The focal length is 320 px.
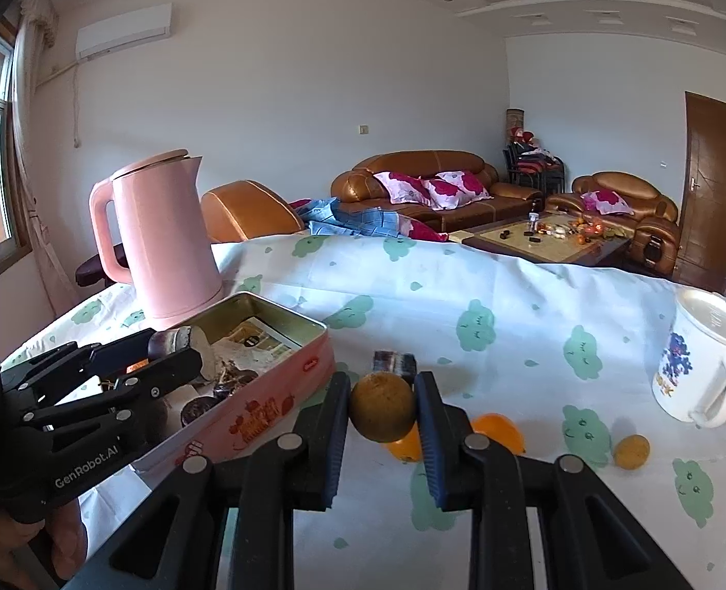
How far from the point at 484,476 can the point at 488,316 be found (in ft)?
0.958

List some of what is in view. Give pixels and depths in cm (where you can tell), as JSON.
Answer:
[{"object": "pink kettle", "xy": [162, 233], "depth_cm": 35.4}, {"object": "smaller brown fruit", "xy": [631, 451], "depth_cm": 14.0}, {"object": "smooth white mug", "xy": [701, 357]}]

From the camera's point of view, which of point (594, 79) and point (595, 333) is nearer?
point (595, 333)

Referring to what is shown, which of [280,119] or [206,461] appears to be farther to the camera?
[280,119]

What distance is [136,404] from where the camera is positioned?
0.359ft

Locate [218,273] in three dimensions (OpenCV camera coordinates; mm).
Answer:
(-222, -33, 448)

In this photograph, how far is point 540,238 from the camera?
1.557m

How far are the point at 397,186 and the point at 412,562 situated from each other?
2.528 meters

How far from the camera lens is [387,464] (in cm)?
19.5

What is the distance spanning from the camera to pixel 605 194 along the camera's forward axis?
2.488 m

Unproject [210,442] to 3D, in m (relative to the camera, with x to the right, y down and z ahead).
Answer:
(-0.109, 0.103, 0.187)

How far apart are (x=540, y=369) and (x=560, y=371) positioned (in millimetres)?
22

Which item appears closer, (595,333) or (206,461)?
(206,461)

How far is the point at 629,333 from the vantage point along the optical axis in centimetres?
24.9

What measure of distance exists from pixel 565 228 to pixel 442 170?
1.610m

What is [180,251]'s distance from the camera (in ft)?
1.230

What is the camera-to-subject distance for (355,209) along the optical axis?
7.267 ft

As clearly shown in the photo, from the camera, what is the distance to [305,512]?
0.532ft
